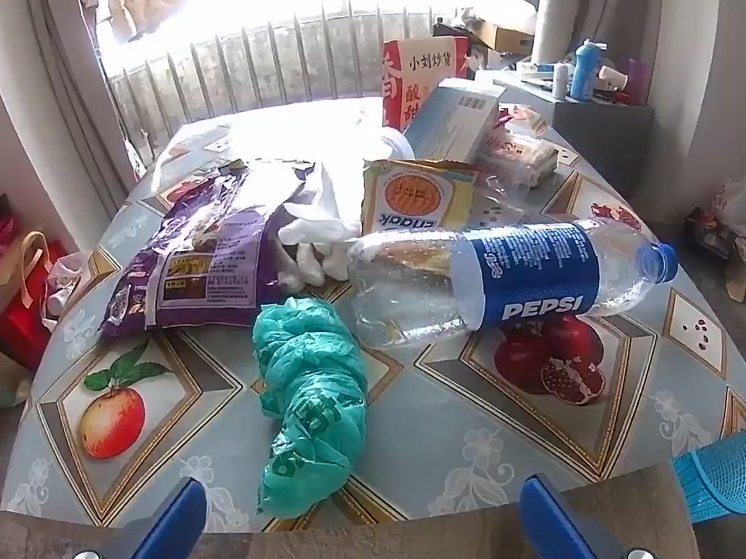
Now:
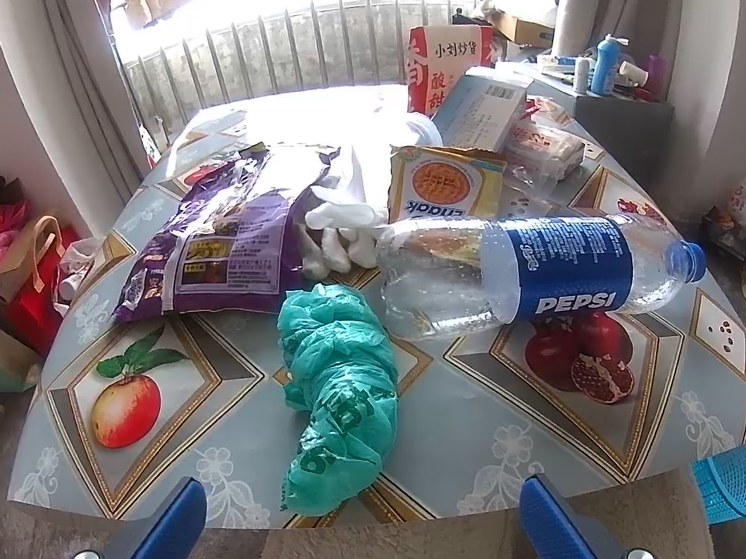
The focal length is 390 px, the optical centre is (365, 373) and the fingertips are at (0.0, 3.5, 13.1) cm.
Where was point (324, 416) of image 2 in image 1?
[294, 422]
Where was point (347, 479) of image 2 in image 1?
[317, 482]
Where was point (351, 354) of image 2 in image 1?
[321, 364]
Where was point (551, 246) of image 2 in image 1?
[515, 253]
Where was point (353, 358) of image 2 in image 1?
[322, 368]
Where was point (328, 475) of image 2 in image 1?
[298, 478]
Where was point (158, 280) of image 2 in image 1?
[141, 296]
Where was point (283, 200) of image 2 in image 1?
[259, 217]
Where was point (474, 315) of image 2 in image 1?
[444, 323]
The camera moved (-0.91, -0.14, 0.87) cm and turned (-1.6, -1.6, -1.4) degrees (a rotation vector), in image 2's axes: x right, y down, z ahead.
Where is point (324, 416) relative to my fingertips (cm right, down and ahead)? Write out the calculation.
Match in image 1: (294, 422)
Lens distortion: small
Without the rotation = (294, 422) rotated by (1.6, 1.6, 1.4) degrees = (304, 409)
Disparity in x = 304 - 324 = -20 px
Pixels from centre = 304 - 365 = -61 px
Depth = (focal length * move right - pixels from centre * move ahead) / disparity = (390 * (-0.91) - (-61) * 0.87) / (-20) = (-354.9 - (-53.07)) / (-20) = -301.83 / (-20) = 15.1 cm
Right of the camera = (x - centre x) * depth / focal length = (324 - 365) * 15.1 / 390 = -1.6 cm
Down from the camera = (y - centre y) * depth / focal length = (416 - 373) * 15.1 / 390 = 1.7 cm
From the fingertips = (right, down, depth) - fingertips = (-1.6, 1.7, 15.1) - (0.0, 3.5, 13.1) = (-1.6, -1.8, 2.0) cm
Between the fingers? no
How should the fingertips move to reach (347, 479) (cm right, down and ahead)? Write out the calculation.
Match in image 1: (317, 482)
Lens distortion: small
Without the rotation = (317, 482) rotated by (1.6, 1.6, 1.4) degrees = (326, 469)
Disparity in x = 326 - 347 = -21 px
Pixels from centre = 326 - 365 = -39 px
Depth = (focal length * move right - pixels from centre * move ahead) / disparity = (390 * (-0.91) - (-39) * 0.87) / (-21) = (-354.9 - (-33.93)) / (-21) = -320.97 / (-21) = 15.3 cm
Right of the camera = (x - centre x) * depth / focal length = (347 - 365) * 15.3 / 390 = -0.7 cm
Down from the camera = (y - centre y) * depth / focal length = (479 - 373) * 15.3 / 390 = 4.2 cm
From the fingertips = (right, down, depth) - fingertips = (-0.7, 4.2, 15.3) - (0.0, 3.5, 13.1) = (-0.7, 0.7, 2.2) cm
Between the fingers? no
